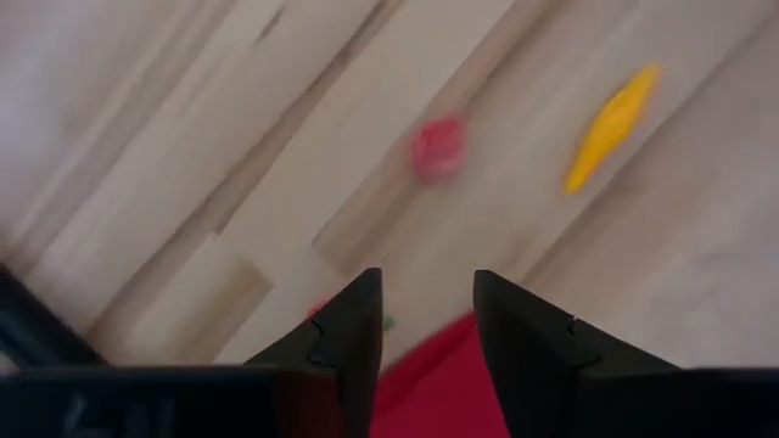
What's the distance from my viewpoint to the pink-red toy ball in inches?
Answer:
7.4 inches
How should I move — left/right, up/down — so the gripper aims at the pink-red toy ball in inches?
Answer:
0.4 inches right, 1.0 inches up
